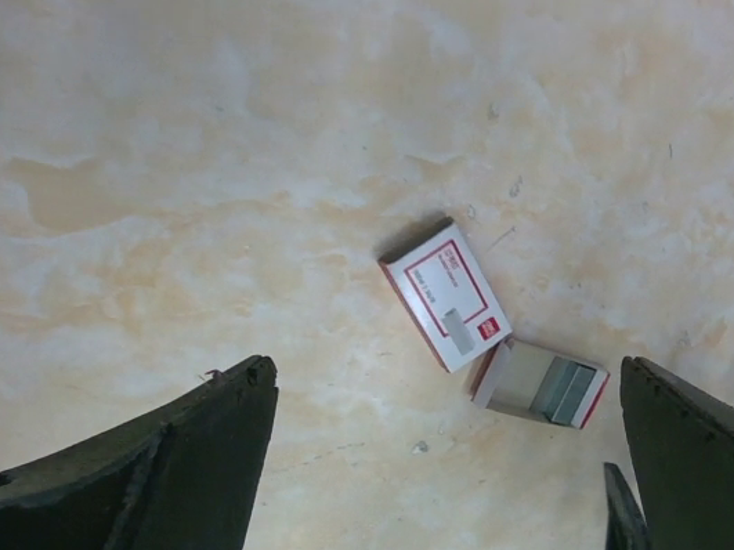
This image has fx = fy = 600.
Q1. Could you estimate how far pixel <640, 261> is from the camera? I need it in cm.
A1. The camera is 31.5 cm from pixel <640, 261>.

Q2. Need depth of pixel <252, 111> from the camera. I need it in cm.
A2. It's about 24.8 cm away.

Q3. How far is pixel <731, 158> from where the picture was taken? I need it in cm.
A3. 30.8 cm, roughly.

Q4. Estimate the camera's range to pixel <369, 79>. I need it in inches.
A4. It's roughly 10.0 in from the lens.

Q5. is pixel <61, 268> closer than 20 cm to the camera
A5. No

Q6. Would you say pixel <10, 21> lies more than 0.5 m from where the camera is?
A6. No

